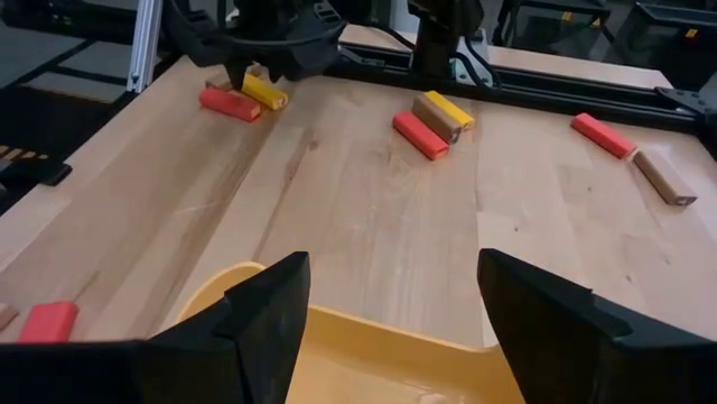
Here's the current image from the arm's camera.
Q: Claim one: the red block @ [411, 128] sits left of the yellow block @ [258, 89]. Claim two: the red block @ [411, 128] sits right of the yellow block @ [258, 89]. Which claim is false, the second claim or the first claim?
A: The first claim.
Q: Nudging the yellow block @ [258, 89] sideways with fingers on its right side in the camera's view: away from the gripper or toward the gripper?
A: Away from the gripper.
